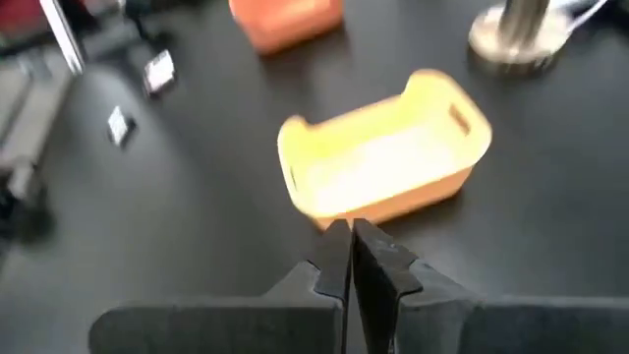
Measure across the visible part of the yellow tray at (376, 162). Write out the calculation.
Real size ≈ 16.5 cm
Edges: (287, 187), (482, 116)
Size in pixels = √((482 − 287)² + (187 − 116)²) = 208 px
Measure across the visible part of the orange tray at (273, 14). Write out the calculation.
Real size ≈ 13.0 cm
Edges: (242, 27), (333, 27)
Size in pixels = 333 − 242 = 91 px
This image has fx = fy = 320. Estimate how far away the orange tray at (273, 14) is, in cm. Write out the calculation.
Depth = focal length × real size ÷ size in pixels = 320 × 13.0 ÷ 91 = 45.7 cm
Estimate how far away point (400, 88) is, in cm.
37.4
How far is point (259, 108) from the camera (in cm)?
40.4
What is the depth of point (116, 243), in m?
0.347
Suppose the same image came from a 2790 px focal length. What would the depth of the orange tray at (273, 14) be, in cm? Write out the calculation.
Depth = focal length × real size ÷ size in pixels = 2790 × 13.0 ÷ 91 = 398.6 cm
